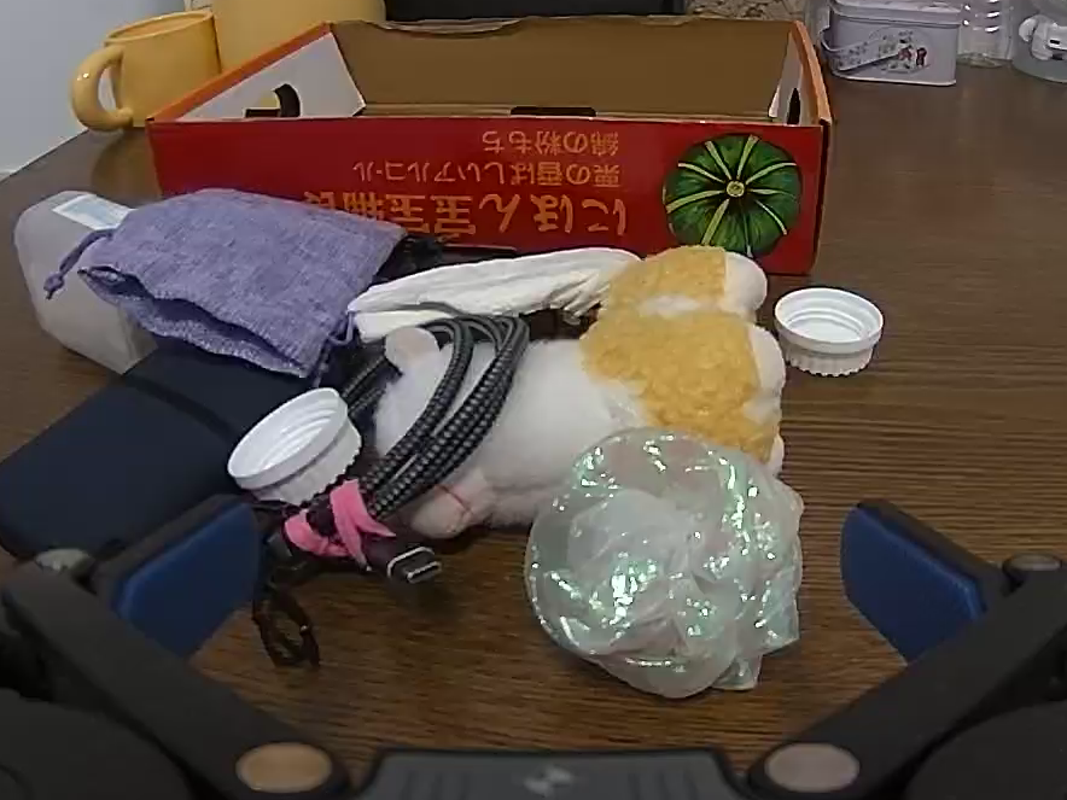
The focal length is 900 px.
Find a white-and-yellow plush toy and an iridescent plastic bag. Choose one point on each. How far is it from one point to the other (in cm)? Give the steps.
White-and-yellow plush toy: at (674, 350), depth ≈ 24.0 cm
Iridescent plastic bag: at (660, 568), depth ≈ 18.4 cm
Difference across the image ≈ 4.4 cm
Depth difference = 24.0 − 18.4 = 5.6 cm
Total distance = √(difference across the image² + depth difference²) = √(4.4² + 5.6²) = 7.1 cm
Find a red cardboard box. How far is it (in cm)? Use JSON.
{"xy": [553, 133], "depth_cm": 37.8}
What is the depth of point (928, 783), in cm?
5.0
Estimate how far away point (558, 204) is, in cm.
39.6
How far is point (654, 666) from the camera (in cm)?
18.9
